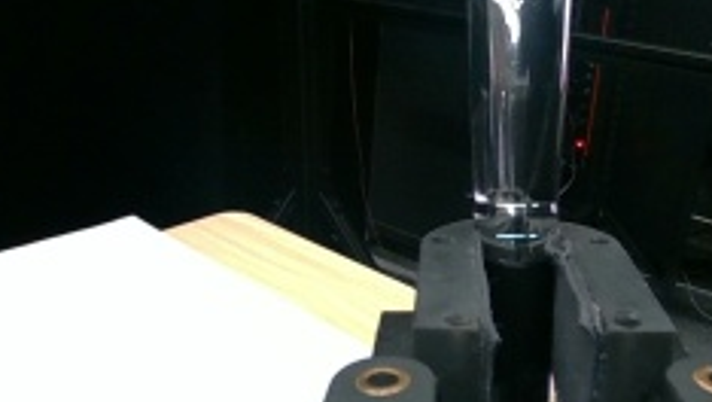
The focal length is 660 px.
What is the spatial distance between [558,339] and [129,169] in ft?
4.32

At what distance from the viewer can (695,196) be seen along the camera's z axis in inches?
70.61

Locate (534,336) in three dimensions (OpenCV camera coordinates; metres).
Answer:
(0.024, 0.018, 0.085)

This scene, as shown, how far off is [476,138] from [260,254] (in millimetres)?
498

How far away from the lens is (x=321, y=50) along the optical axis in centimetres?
146.6

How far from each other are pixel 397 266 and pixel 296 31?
63.9cm

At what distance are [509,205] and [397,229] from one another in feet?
5.43

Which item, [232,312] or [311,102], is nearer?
[232,312]

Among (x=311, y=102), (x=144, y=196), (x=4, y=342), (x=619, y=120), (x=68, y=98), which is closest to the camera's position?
(x=4, y=342)

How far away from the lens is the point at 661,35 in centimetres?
164.1

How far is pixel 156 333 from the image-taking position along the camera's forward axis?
17.01 inches

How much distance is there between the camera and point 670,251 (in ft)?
6.12

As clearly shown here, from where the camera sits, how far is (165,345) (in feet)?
1.37

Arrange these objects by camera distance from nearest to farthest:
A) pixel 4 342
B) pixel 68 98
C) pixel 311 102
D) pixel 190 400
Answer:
1. pixel 190 400
2. pixel 4 342
3. pixel 68 98
4. pixel 311 102

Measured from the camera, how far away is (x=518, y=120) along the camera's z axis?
0.08 meters

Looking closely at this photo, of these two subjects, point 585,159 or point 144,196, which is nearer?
point 144,196

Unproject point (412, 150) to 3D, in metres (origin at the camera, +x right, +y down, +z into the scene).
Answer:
(0.145, -0.122, 1.639)

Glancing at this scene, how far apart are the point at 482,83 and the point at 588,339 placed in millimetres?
34

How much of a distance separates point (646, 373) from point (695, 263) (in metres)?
2.10

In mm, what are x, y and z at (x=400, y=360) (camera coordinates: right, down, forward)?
(5, 17, 69)

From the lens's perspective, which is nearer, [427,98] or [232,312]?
[232,312]

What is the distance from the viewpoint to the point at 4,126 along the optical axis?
3.737 ft

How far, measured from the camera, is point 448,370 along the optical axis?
70 mm
